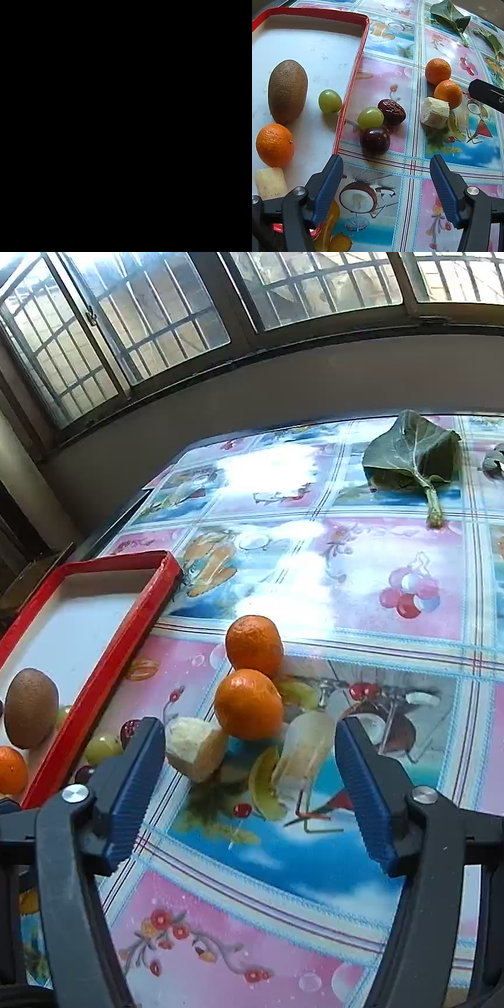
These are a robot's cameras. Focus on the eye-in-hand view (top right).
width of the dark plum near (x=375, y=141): 2.6 cm.
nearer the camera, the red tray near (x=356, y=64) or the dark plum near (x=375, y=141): The dark plum.
